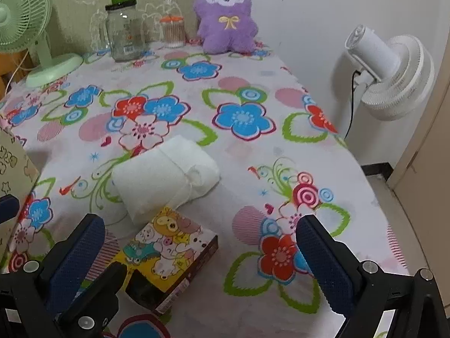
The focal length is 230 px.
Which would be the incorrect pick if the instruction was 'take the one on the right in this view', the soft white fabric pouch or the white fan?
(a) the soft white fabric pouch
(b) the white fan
(a) the soft white fabric pouch
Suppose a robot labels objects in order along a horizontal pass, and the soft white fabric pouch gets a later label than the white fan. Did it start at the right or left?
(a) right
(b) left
(a) right
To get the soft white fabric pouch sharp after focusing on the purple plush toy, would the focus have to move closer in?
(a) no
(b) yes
(b) yes
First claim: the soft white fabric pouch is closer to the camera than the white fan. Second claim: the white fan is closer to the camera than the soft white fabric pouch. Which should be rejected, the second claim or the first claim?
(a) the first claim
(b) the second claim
(b) the second claim
